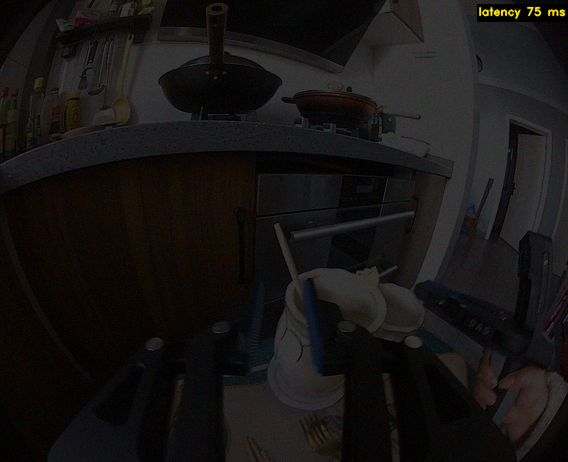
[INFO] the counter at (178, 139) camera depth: 23.9 cm.
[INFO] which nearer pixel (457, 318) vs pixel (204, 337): Pixel (204, 337).
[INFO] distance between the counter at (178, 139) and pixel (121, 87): 63.8 cm.
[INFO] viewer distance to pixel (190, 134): 24.5 cm.
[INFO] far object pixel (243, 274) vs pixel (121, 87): Pixel (121, 87).
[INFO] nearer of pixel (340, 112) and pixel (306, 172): Pixel (306, 172).
